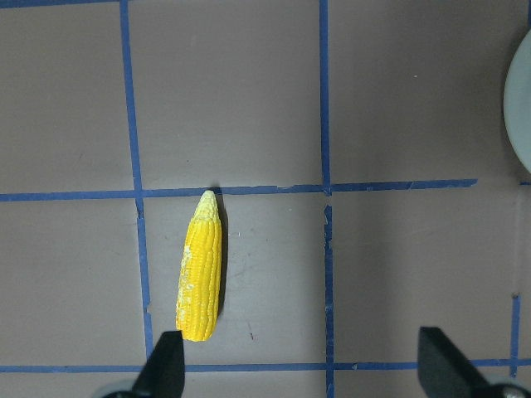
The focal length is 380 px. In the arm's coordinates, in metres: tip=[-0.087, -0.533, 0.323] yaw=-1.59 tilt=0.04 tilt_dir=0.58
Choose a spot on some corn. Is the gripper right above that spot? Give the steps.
Corn: pixel (197, 296)
Going straight down, the gripper lands at: (285, 225)
Error right in the picture ≈ -0.107 m
Error up in the picture ≈ -0.078 m
Picture right, in the arm's axes = (cos(yaw), sin(yaw)) = (cos(-1.59), sin(-1.59)) = (-0.019, -1.000)
Picture up, in the arm's axes = (-sin(yaw), cos(yaw)) = (1.000, -0.019)
Move = error right × picture right + error up × picture up = -0.107 × (-0.019, -1.000) + (-0.078) × (1.000, -0.019) = (-0.076, 0.108) m
Goal = tip + move = (-0.087, -0.533) + (-0.076, 0.108) = (-0.163, -0.425) m
Distance to move = √((-0.076)² + 0.108²) = 0.132 m
Lined up (within 0.02 m)? 0.132 ≥ 0.02, so no
